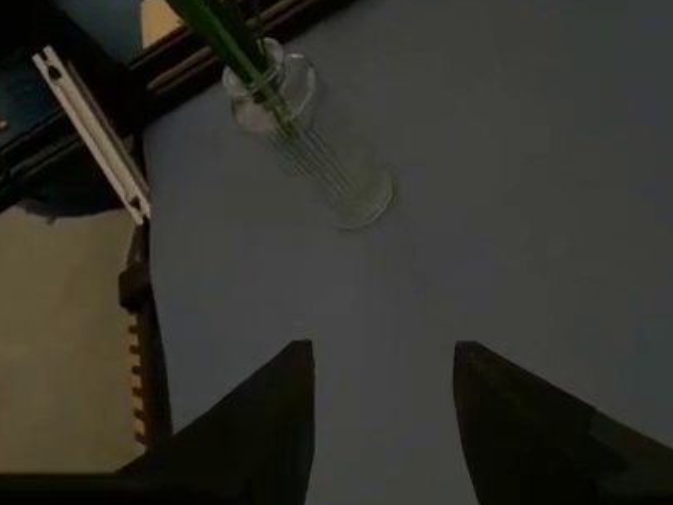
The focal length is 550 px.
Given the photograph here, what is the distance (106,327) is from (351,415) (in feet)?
4.811

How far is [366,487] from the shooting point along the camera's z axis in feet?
0.961

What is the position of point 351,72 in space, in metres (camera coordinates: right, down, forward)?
(0.012, -0.137, 0.419)

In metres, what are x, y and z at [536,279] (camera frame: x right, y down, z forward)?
(0.110, 0.015, 0.298)

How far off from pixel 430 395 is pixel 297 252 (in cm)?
13.5

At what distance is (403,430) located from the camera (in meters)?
0.297

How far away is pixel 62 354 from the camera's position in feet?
5.365

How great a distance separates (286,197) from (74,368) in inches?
57.14

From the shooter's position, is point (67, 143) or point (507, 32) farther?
point (67, 143)

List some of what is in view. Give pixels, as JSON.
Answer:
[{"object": "clear ribbed glass vase", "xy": [307, 135]}]

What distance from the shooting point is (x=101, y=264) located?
1724mm

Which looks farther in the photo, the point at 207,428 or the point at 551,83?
the point at 551,83

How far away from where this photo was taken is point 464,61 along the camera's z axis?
37.7 centimetres

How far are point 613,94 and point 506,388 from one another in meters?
0.297

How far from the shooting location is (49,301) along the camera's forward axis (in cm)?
176.6

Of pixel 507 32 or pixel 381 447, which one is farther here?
pixel 507 32

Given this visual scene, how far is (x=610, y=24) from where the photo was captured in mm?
340

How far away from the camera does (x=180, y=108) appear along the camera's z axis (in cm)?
49.4
